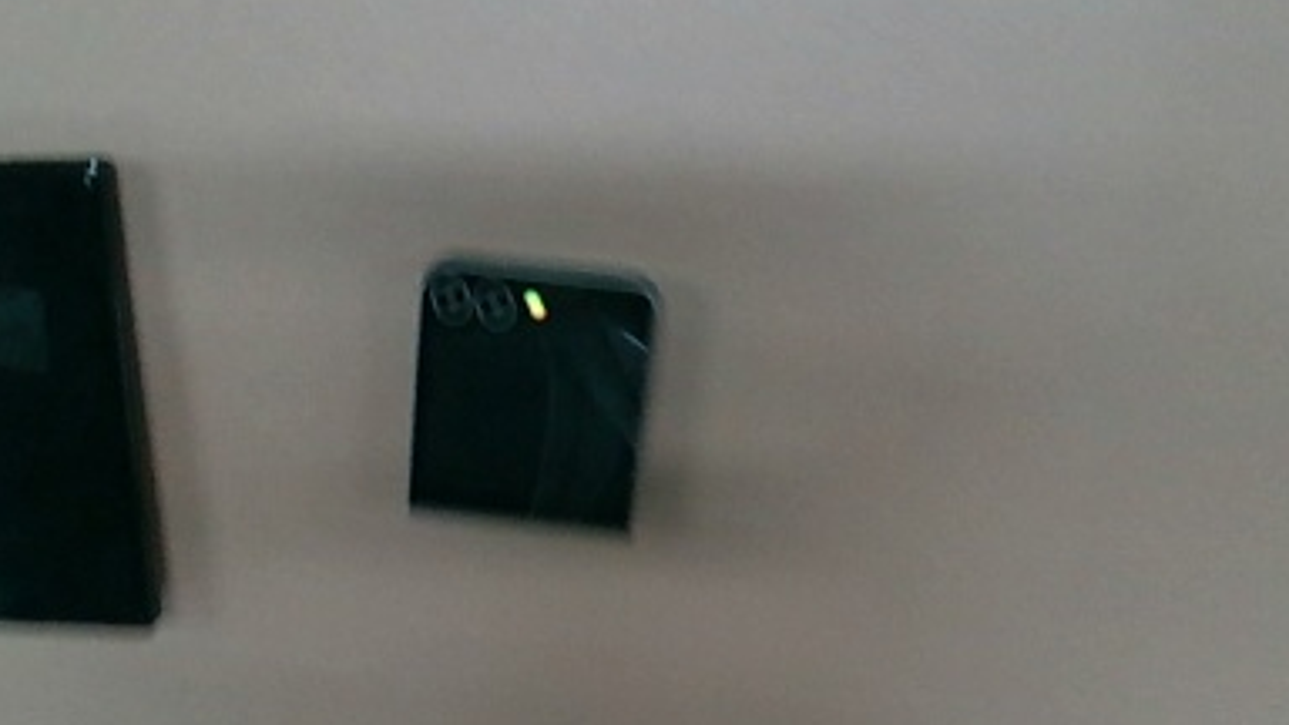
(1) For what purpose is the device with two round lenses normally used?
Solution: Making calls, messaging and taking photographs.
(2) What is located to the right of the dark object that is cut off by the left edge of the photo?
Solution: A folded phone with two camera lenses is to the right of the dark object.
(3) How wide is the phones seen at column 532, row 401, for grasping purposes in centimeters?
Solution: about 6.9 cm
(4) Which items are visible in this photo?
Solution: A folded phone and a black rectangular object on a plain surface.
